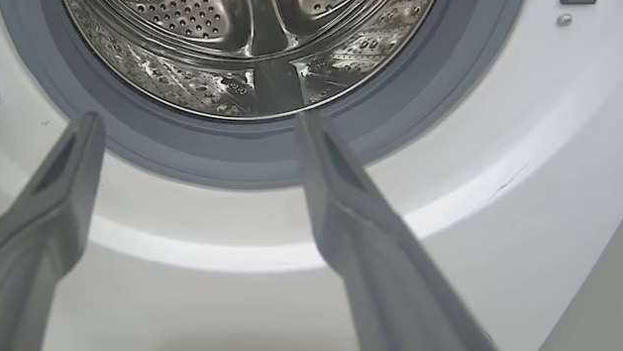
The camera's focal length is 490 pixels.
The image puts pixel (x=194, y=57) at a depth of 72.8 centimeters.
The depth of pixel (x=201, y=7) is 69.5 centimeters.
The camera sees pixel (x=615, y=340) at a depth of 72.1 centimeters.
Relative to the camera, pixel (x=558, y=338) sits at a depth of 71.3 centimeters.
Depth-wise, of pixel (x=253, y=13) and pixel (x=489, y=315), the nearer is pixel (x=489, y=315).
